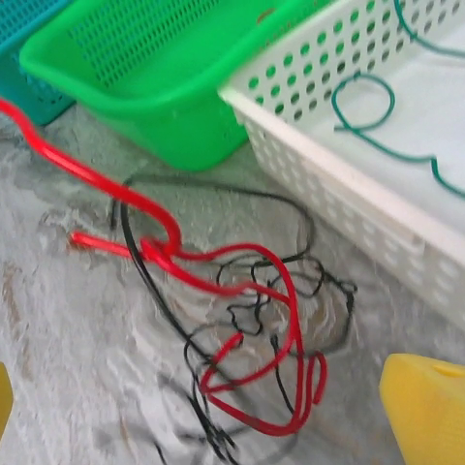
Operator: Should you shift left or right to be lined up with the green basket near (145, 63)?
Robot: Left.
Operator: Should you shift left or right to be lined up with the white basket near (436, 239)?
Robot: Right.
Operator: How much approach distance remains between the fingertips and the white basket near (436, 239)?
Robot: 5.3 cm.
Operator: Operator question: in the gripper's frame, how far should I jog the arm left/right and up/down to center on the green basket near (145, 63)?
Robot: Left: 5.3 cm; up: 6.3 cm.
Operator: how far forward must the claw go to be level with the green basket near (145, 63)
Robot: 41.9 cm.
